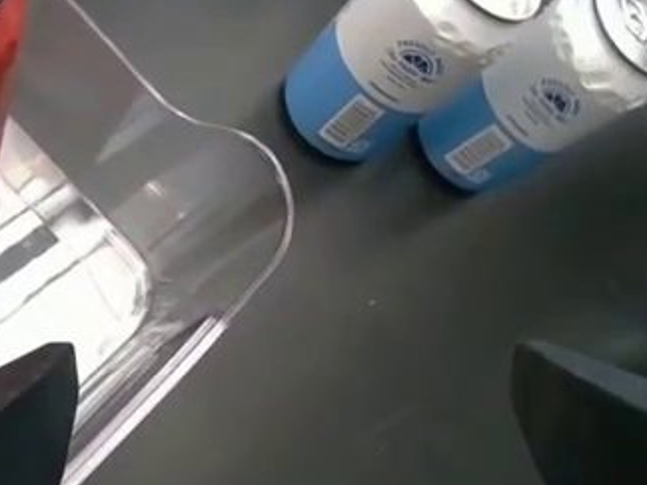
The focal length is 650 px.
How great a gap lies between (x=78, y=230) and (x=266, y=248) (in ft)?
0.290

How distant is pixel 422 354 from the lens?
1.113 feet

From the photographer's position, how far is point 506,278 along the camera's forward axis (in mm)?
389

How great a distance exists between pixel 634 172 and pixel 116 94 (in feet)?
1.206

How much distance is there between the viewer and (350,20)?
11.61 inches

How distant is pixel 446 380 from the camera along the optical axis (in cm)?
34.2

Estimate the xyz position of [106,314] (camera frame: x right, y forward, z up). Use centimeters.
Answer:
(-9.0, 25.8, -3.0)

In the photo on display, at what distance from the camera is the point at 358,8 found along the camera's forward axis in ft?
0.948

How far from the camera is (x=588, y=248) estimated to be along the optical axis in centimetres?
43.5

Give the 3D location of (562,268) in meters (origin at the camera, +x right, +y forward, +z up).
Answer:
(0.143, 0.417, -0.016)

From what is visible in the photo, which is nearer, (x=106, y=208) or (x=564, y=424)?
(x=564, y=424)

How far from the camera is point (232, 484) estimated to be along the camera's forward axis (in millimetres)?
265

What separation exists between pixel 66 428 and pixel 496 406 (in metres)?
0.293

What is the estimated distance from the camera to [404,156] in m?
0.378

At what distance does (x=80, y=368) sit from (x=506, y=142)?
239 mm

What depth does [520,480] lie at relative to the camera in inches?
13.60

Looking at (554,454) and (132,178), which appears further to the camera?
(132,178)

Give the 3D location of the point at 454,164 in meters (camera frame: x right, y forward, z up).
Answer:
(0.071, 0.375, 0.043)

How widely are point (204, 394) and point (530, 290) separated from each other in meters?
0.213

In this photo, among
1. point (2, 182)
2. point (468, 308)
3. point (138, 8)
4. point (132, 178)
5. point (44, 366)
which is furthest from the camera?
point (468, 308)

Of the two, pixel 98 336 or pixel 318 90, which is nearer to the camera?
pixel 98 336

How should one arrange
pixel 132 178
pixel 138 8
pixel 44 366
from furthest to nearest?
pixel 138 8, pixel 132 178, pixel 44 366

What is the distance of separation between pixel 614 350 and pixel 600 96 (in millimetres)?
175
